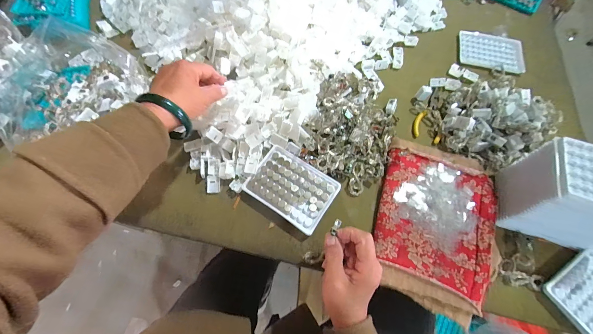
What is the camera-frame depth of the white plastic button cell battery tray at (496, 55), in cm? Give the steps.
Edges: (458, 46), (524, 58)
Real size across the view ≈ 14.3 cm
Size in pixels = √((524 - 458)² + (58 - 46)²) = 67 px
Focal length ≈ 260 px
Distance = focal length × real size / size in pixels = 260 × 14.3 / 67 = 55.5 cm
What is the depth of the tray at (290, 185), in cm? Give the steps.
Edges: (259, 164), (327, 210)
Real size across the view ≈ 13.0 cm
Size in pixels = √((327 - 259)² + (210 - 164)²) = 82 px
Distance = focal length × real size / size in pixels = 260 × 13.0 / 82 = 41.2 cm
